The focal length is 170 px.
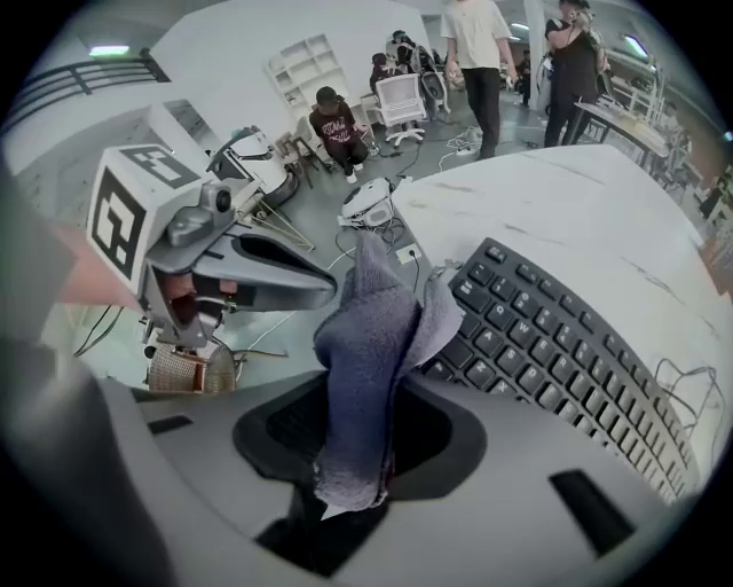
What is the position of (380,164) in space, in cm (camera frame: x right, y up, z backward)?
(18.9, 144.1, -174.9)

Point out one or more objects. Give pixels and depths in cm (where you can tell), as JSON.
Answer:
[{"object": "keyboard", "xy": [560, 355]}, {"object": "dark blue cloth", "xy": [372, 331], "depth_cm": 8.7}]

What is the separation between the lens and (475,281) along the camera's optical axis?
117mm

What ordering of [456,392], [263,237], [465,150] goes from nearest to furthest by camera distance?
[456,392] < [263,237] < [465,150]

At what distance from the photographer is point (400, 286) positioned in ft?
0.338

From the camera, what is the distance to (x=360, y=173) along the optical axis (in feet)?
5.902

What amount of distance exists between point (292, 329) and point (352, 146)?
191.2cm

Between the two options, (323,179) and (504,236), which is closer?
(504,236)

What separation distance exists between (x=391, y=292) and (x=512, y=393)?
10.1 cm

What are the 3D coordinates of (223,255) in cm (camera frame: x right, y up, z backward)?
(-9.7, 2.3, -9.9)

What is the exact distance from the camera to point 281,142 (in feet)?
6.427

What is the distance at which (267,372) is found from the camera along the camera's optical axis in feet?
3.575

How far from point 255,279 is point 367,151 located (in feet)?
7.132

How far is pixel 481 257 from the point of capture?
123 mm

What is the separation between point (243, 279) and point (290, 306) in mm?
40

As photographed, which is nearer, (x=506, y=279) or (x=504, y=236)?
(x=506, y=279)

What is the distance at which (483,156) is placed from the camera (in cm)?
129.4

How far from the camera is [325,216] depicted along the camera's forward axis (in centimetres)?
163.1
